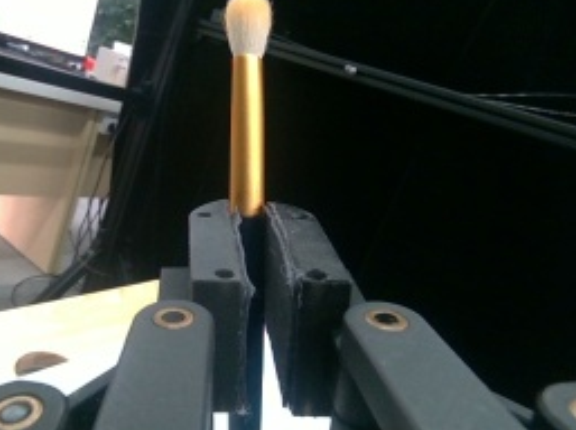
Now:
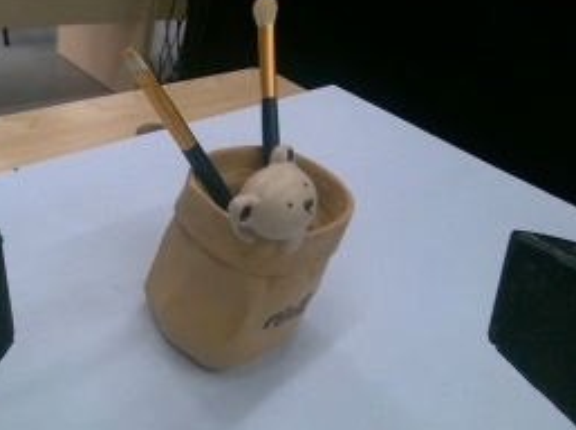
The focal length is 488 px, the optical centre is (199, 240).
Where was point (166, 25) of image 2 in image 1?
[89, 203]
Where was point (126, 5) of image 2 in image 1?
[51, 182]
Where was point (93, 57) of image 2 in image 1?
[11, 224]
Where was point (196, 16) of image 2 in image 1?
[116, 201]
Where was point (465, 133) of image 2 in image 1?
hidden
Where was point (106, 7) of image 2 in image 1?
[30, 182]
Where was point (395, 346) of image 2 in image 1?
out of view
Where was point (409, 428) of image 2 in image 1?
out of view
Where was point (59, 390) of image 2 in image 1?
out of view
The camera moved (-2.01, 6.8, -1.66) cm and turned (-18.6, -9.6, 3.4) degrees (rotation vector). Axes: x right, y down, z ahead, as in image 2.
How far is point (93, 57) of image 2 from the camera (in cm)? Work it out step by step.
In image 1: (11, 224)
Lens distortion: small
Without the rotation = (11, 224) rotated by (18.6, 9.6, -3.4) degrees = (87, 72)
Parallax in y = 72 - 57 = 15 px
Pixels from centre = 72 - 240 = -168 px
Depth = (focal length * move down - pixels from centre * move ahead) / parallax = (488 * 6.8 - (-168) * (-1.66)) / 15 = (3318.4 - 278.88) / 15 = 3039.52 / 15 = 202.6 cm
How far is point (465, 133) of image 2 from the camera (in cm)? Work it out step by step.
In image 1: hidden, so can't triangulate
Estimated depth ≈ 105.0 cm
